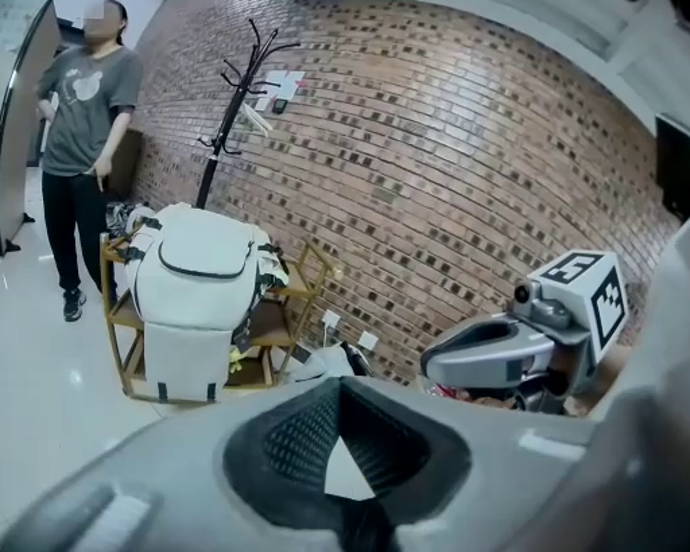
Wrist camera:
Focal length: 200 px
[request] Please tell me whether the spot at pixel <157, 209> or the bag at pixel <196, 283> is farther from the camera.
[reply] the spot at pixel <157, 209>
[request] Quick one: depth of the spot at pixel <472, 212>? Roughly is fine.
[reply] approx. 83 cm
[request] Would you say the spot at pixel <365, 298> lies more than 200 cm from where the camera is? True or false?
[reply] false
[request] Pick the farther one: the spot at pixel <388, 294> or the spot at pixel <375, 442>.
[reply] the spot at pixel <388, 294>
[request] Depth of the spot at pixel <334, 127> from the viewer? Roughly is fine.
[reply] approx. 94 cm
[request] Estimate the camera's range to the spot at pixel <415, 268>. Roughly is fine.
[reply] approx. 95 cm
